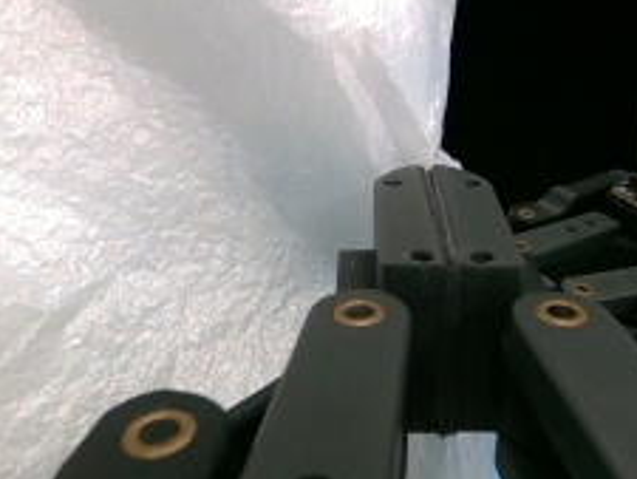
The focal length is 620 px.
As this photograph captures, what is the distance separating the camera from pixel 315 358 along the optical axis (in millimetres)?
70

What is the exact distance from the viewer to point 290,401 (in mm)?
63

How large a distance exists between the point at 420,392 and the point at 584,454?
3.7 cm

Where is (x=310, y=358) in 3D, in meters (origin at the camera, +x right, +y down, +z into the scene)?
(-0.001, 0.013, 0.070)

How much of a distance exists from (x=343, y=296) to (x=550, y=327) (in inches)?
1.08

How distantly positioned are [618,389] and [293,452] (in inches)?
1.34

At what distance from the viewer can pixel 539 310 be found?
0.078m

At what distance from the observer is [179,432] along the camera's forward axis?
6.3 cm

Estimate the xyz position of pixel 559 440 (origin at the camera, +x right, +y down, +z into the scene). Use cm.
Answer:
(2.6, 2.1, 6.3)

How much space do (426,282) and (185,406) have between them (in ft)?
0.125

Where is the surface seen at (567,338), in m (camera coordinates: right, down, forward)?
(0.030, 0.012, 0.071)

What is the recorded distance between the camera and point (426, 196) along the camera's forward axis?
0.115 meters

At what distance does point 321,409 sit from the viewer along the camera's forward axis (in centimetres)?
6.2

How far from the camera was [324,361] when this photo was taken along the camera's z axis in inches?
2.75

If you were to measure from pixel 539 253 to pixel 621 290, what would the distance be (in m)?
0.022

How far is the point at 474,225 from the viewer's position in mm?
100

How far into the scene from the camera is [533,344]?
0.231ft

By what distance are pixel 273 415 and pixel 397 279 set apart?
33 millimetres
